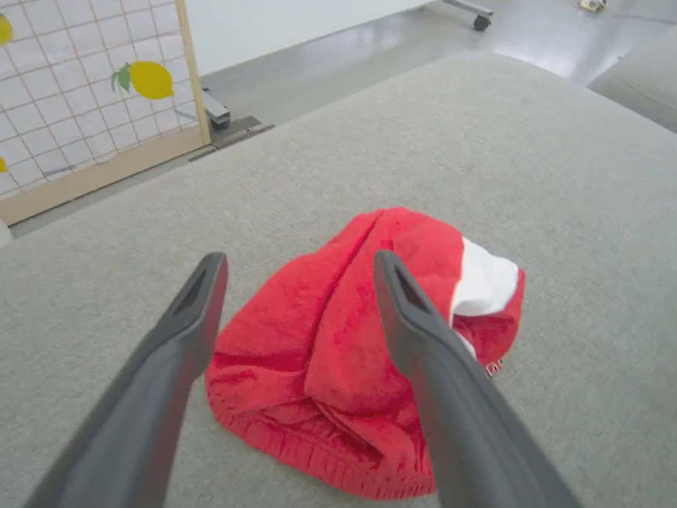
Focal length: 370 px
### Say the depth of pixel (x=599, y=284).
11.9 inches

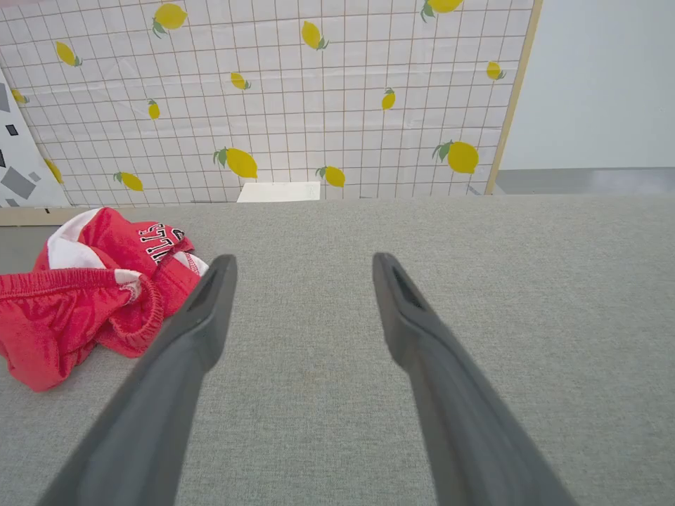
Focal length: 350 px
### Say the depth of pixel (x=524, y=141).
43.9 inches

